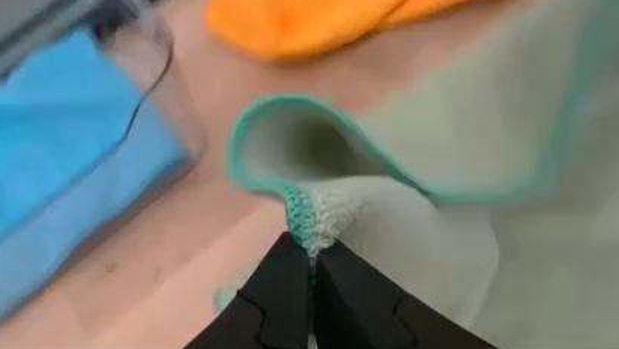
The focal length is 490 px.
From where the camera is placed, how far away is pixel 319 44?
35.3 centimetres

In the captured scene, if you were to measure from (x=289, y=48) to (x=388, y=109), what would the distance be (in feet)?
0.268

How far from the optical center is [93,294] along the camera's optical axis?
31.4 centimetres

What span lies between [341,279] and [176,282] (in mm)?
254

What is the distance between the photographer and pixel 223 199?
33.3 cm

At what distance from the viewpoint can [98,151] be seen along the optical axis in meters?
0.331

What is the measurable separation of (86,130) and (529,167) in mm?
296

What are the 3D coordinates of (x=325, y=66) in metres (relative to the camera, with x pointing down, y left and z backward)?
(-0.080, -0.011, -0.367)

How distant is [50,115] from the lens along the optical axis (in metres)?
0.340

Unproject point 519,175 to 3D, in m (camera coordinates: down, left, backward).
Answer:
(0.000, -0.125, -0.305)

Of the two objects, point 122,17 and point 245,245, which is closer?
point 245,245

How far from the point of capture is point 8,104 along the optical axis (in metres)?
0.338

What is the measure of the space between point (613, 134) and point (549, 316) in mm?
115

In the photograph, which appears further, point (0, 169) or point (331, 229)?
point (0, 169)

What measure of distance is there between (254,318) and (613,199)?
296 mm

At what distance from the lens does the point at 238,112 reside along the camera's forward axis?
0.358 metres

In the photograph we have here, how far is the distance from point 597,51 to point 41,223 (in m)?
0.371

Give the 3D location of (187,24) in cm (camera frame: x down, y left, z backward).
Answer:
(-12.4, 10.2, -39.5)

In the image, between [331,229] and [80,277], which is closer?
[331,229]

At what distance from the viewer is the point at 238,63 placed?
14.77 inches

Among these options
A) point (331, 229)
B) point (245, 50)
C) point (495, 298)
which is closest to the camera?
point (331, 229)

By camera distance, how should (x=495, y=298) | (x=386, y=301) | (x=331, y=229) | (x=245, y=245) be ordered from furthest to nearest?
(x=245, y=245) > (x=495, y=298) > (x=331, y=229) > (x=386, y=301)

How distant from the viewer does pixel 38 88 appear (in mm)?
343
